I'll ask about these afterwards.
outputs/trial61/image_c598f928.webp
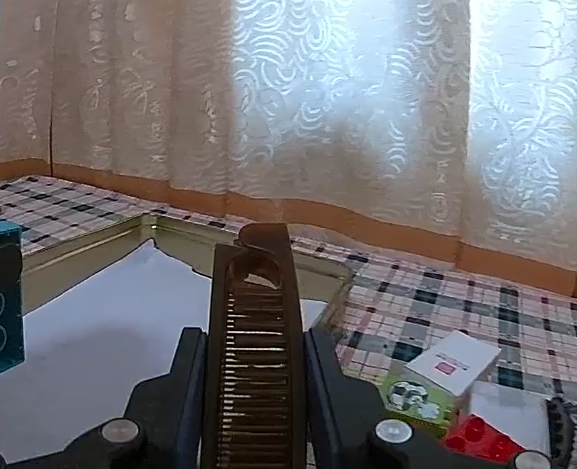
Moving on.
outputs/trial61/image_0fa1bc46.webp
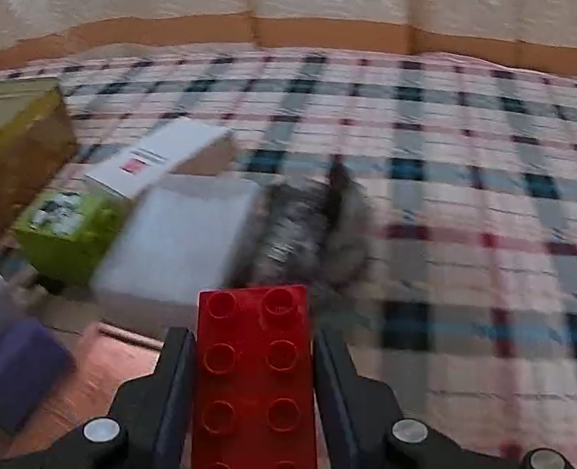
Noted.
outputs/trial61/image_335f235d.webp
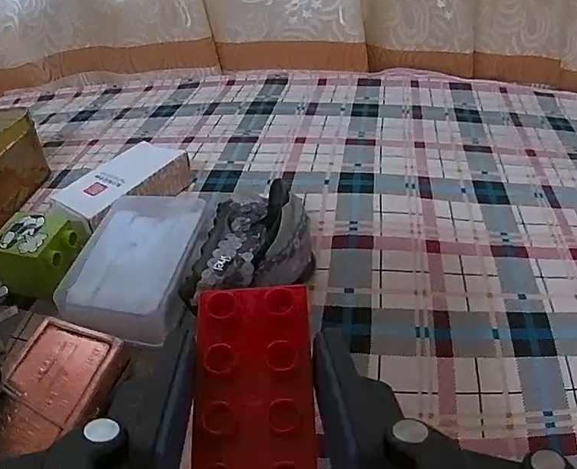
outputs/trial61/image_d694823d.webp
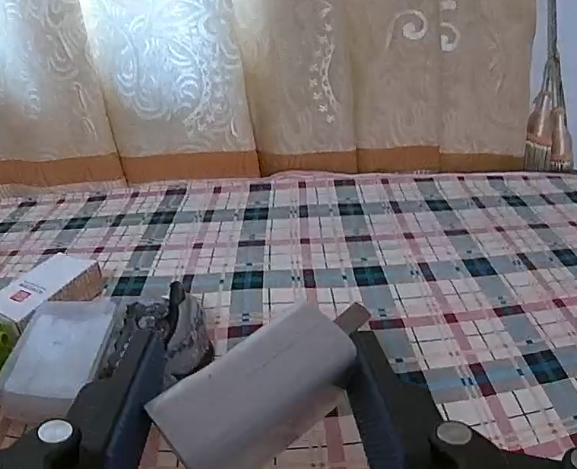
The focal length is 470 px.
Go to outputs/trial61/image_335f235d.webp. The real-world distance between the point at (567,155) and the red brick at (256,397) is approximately 0.301 metres.
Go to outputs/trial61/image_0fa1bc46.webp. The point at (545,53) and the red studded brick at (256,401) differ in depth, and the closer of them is the red studded brick at (256,401).
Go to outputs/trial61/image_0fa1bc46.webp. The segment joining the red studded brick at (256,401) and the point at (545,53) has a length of 0.413 metres.
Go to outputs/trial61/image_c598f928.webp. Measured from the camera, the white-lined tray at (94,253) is 0.358 metres away.
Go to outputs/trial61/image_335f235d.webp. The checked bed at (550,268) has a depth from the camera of 0.211 metres.
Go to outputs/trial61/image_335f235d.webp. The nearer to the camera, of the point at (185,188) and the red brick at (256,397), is the red brick at (256,397).
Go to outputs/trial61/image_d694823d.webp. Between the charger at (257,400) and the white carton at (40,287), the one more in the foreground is the charger.
